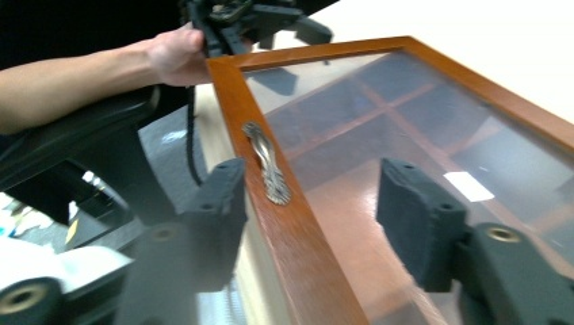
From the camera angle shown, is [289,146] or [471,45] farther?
[471,45]

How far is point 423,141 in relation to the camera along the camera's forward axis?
198 mm

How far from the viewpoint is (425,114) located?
216mm

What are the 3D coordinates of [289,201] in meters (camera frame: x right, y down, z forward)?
(0.001, 0.019, 0.143)

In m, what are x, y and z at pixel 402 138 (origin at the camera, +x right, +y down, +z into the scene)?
(0.079, -0.016, 0.200)

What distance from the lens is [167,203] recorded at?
54.3 cm

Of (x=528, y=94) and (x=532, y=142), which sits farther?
(x=528, y=94)

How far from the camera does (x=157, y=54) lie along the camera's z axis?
326mm

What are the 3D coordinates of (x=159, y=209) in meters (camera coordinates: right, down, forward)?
(-0.229, 0.085, 0.528)

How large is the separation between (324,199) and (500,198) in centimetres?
9.9

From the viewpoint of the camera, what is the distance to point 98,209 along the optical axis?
138.3cm

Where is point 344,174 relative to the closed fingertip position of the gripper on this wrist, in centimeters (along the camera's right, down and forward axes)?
(2.6, 0.1, 6.5)

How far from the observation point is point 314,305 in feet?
0.302

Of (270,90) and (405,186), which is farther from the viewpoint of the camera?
(270,90)

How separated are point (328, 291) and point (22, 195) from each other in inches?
53.74

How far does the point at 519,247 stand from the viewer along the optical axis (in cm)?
6.3

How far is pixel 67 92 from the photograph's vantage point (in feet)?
1.201

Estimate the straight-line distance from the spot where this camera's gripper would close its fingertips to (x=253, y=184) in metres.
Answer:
0.045

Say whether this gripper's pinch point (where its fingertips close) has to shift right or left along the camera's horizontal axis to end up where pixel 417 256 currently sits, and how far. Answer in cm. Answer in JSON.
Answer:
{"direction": "right", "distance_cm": 2.8}

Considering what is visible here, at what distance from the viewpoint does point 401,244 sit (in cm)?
9.0

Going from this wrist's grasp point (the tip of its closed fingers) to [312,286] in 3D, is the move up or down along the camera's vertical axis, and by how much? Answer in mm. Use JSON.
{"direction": "down", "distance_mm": 35}

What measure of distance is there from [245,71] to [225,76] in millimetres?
21

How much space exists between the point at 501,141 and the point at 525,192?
4.1 cm

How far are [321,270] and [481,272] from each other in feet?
0.175

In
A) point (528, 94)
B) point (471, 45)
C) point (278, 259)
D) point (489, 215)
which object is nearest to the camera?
point (278, 259)

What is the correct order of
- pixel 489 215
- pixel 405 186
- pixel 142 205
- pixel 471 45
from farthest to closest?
1. pixel 142 205
2. pixel 471 45
3. pixel 489 215
4. pixel 405 186

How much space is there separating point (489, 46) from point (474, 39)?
22mm
